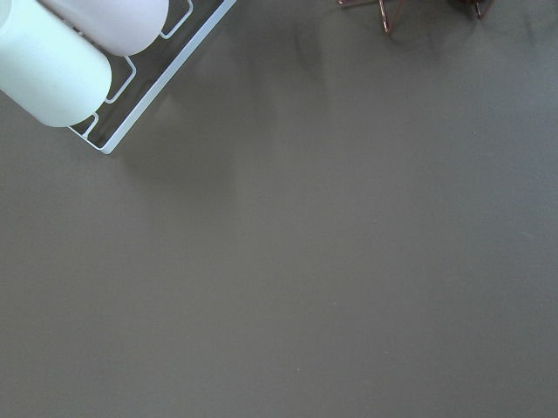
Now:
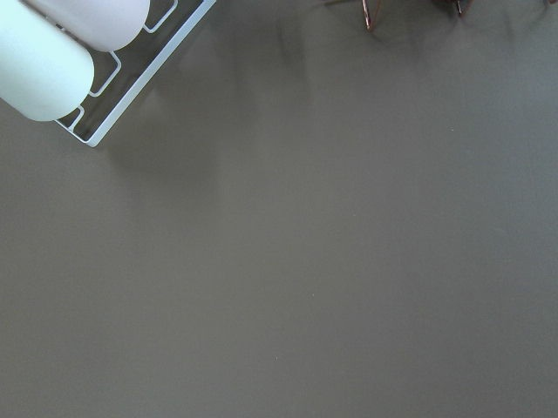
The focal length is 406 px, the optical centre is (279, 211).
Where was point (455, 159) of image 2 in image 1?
[478, 163]
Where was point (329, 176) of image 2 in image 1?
[348, 181]
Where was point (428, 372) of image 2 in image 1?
[456, 383]
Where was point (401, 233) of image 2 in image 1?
[424, 239]
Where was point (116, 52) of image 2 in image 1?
[131, 58]
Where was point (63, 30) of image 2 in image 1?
[80, 33]
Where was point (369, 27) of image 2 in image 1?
[387, 30]
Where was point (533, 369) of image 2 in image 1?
out of view
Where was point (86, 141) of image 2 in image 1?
[101, 148]
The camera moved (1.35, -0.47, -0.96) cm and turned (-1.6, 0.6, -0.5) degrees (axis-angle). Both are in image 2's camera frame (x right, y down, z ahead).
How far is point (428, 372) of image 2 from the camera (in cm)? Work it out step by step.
In image 1: (456, 383)
Lens distortion: small
With the camera's turn undone = (456, 383) rotated by (1.6, -0.6, 0.5) degrees = (448, 371)
Disparity in x = 448 - 428 = 20 px
Pixels from centre = 448 - 279 = 169 px
Depth = (focal length * move right - pixels from centre * move ahead) / disparity = (406 * 1.35 - 169 * (-0.96)) / 20 = (548.1 - (-162.24)) / 20 = 710.34 / 20 = 35.5 cm
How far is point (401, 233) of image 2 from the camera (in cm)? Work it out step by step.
In image 1: (424, 239)
Lens distortion: small
With the camera's turn undone = (424, 239) rotated by (1.6, -0.6, 0.5) degrees = (419, 229)
Disparity in x = 419 - 401 = 18 px
Pixels from centre = 419 - 279 = 140 px
Depth = (focal length * move right - pixels from centre * move ahead) / disparity = (406 * 1.35 - 140 * (-0.96)) / 18 = (548.1 - (-134.4)) / 18 = 682.5 / 18 = 37.9 cm
